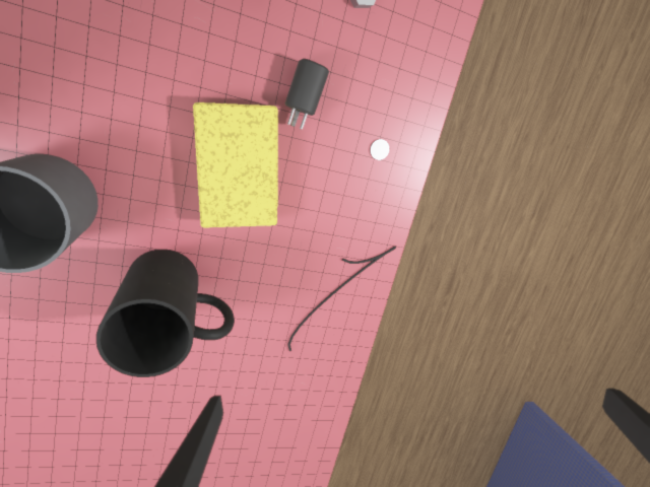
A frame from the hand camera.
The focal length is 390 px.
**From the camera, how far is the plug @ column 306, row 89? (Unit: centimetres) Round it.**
Approx. 36 centimetres.

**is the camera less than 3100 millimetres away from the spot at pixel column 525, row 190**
Yes.

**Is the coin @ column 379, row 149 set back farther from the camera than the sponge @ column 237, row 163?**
Yes.

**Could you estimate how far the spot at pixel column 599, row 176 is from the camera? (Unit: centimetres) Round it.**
Approx. 132 centimetres.

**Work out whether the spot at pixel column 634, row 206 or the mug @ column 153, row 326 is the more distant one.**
The spot at pixel column 634, row 206.

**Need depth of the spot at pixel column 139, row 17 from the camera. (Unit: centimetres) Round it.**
Approx. 33 centimetres.

